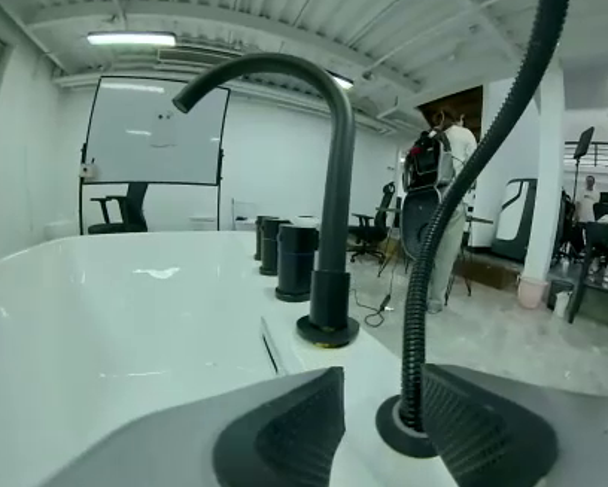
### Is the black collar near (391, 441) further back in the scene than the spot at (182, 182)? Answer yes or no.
no

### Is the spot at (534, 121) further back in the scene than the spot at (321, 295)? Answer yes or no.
yes

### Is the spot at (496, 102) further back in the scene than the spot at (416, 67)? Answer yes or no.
no

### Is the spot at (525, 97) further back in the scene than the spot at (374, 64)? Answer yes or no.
no

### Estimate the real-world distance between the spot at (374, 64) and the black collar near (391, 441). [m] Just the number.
3.56

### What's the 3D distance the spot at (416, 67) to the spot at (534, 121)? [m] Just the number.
1.84

